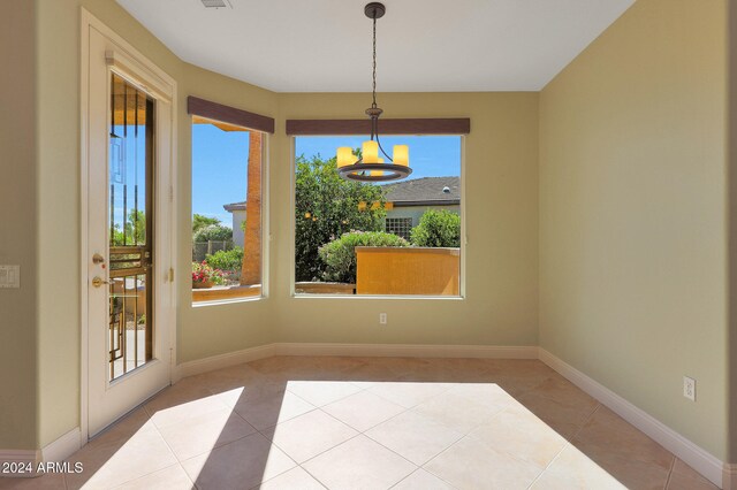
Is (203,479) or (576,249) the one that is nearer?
(203,479)

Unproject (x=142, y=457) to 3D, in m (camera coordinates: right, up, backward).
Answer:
(-1.23, -1.16, -1.89)

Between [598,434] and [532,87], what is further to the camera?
[532,87]

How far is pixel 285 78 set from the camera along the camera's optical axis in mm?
3273

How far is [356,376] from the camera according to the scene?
9.95 ft

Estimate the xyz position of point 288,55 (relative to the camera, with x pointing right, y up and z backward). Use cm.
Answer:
(-66, 157, -287)

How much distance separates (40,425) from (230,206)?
2.09 m

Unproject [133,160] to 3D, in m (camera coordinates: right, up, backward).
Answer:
(-1.69, 0.61, -2.48)

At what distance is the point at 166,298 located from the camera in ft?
9.14

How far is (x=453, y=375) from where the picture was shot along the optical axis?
10.1ft

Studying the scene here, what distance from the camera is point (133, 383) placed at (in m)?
2.42

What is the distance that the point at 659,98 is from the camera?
2088 mm

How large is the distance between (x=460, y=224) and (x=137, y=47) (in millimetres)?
3088

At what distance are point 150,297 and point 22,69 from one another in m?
1.59

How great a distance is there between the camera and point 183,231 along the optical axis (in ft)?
9.77

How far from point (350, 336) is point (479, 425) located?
1626mm

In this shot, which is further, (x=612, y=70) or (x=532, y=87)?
(x=532, y=87)

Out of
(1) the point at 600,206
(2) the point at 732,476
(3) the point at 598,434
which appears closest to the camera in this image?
(2) the point at 732,476

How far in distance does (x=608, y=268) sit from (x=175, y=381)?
351 centimetres

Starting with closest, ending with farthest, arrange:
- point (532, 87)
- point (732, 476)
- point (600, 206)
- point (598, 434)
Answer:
point (732, 476)
point (598, 434)
point (600, 206)
point (532, 87)

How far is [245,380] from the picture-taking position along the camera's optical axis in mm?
2939

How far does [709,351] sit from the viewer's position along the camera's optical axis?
178cm

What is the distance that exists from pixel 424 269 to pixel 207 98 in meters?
2.67
